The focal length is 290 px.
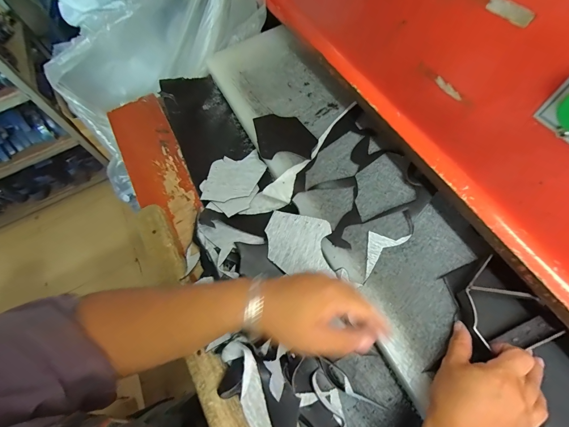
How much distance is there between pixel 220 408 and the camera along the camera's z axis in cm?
34.3

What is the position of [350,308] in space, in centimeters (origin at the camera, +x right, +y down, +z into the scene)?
(6.1, 8.8, 26.5)

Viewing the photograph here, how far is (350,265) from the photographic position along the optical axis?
0.422 metres

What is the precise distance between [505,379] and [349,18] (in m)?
0.518

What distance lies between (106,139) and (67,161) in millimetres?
927

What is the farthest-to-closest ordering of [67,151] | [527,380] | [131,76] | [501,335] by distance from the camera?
[67,151]
[131,76]
[501,335]
[527,380]

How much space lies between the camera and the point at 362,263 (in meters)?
0.423

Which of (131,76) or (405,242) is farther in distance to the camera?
(131,76)

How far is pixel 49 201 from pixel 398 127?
1742 mm

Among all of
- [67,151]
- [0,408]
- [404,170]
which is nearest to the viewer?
[0,408]

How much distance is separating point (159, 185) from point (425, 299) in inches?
18.72

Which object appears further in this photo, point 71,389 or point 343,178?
point 343,178

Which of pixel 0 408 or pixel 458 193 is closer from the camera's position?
pixel 0 408

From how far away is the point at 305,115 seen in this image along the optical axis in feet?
1.811

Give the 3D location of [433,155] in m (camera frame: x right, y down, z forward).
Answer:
(0.213, -0.083, 0.409)

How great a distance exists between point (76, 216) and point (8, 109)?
0.585 metres

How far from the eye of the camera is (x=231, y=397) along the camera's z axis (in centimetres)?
35.5

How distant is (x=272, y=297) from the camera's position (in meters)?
0.270

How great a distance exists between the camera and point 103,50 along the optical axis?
2.206ft

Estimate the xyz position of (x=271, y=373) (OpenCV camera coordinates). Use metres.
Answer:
(-0.016, 0.205, 0.364)

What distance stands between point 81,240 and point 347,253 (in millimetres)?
1584

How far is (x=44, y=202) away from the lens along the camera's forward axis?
4.848 ft

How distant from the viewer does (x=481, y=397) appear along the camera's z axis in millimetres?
288
